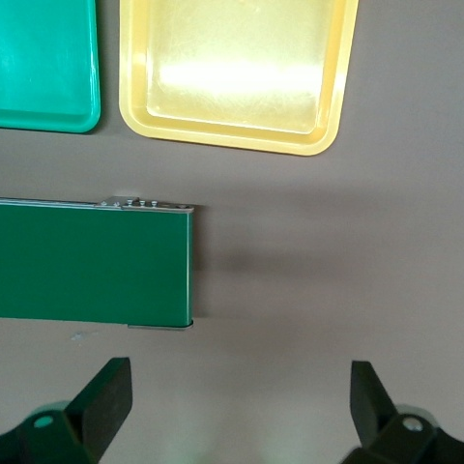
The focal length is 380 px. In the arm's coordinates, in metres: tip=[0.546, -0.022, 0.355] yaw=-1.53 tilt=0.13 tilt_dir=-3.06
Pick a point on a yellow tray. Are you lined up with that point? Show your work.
Yellow tray: pixel (229, 72)
Where the gripper would land: (257, 213)
Gap right in the image ≈ -0.031 m
Gap up in the image ≈ 0.179 m
Image right, in the arm's axes = (cos(yaw), sin(yaw)) = (cos(-1.53), sin(-1.53)) = (0.041, -0.999)
Image up, in the arm's axes = (-sin(yaw), cos(yaw)) = (0.999, 0.041)
Move = gap right × image right + gap up × image up = -0.031 × (0.041, -0.999) + 0.179 × (0.999, 0.041) = (0.178, 0.038) m
New position = tip + move = (0.546, -0.022) + (0.178, 0.038) = (0.724, 0.016) m
Length of the move = √(0.178² + 0.038²) = 0.182 m
Lined up (within 0.02 m)? 0.182 ≥ 0.02, so no
